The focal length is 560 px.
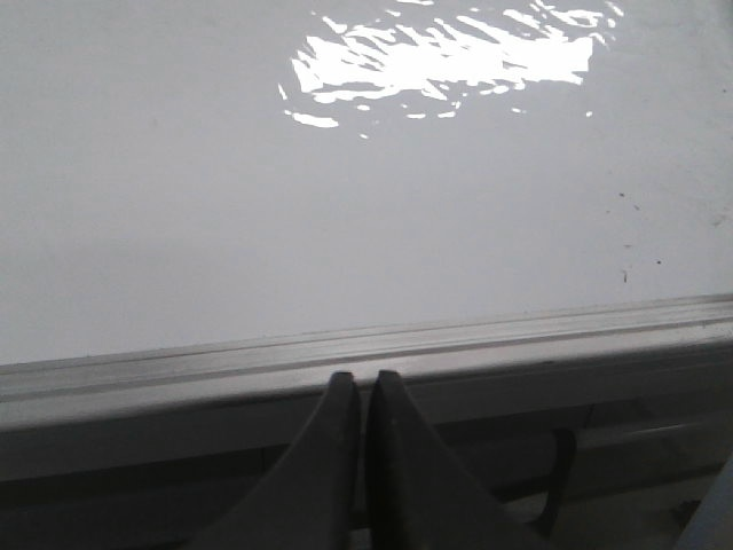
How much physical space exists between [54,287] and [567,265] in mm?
180

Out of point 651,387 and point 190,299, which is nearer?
point 190,299

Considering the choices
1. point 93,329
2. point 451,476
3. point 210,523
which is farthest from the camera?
point 210,523

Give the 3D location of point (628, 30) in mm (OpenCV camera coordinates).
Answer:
(108, -92, 237)

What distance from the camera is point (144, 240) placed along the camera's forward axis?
19.0cm

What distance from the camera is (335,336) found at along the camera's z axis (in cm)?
19.4

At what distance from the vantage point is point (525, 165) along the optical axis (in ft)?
0.719

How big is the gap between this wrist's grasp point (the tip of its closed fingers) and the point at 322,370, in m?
0.067

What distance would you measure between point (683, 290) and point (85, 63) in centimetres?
23.6

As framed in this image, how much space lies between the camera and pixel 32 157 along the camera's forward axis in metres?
0.188

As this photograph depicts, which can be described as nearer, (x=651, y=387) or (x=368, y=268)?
(x=368, y=268)

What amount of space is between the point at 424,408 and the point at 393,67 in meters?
0.127

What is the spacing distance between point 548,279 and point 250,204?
113 mm

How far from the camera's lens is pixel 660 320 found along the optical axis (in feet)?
0.709

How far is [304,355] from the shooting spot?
0.184 m

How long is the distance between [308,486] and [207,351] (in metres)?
0.119

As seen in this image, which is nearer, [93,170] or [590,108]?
[93,170]

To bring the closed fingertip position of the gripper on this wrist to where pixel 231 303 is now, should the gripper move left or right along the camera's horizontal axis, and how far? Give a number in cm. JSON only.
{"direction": "left", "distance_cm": 4.5}

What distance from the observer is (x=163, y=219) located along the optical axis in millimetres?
192

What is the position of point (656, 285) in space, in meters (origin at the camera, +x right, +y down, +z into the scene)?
(0.112, 0.013, 0.221)

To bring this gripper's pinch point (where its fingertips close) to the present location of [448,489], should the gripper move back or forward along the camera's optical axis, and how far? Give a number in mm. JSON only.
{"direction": "back", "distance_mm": 43}

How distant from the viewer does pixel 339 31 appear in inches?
8.44

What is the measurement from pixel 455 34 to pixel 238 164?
0.099 metres

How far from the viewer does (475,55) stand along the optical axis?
0.223m

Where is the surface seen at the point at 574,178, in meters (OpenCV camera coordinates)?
(0.081, -0.029, 0.222)

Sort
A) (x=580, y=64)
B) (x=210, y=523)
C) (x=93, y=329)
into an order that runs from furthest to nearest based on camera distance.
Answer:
(x=580, y=64), (x=210, y=523), (x=93, y=329)

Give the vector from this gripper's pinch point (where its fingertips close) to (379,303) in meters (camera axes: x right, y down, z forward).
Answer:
(0.005, -0.015, 0.085)
